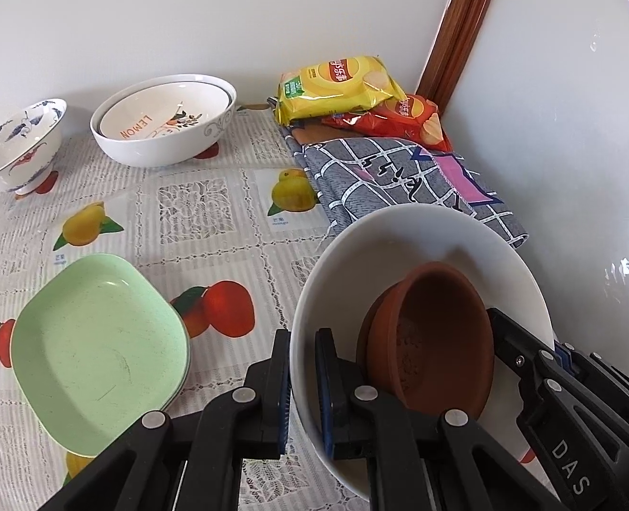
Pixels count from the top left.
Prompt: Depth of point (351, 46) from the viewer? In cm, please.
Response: 44cm

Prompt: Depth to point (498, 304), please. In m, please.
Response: 0.13m

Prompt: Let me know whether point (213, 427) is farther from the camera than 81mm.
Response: no

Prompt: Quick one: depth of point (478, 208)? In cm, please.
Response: 35cm

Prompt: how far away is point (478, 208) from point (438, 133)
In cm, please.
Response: 13cm

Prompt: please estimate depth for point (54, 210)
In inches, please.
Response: 10in

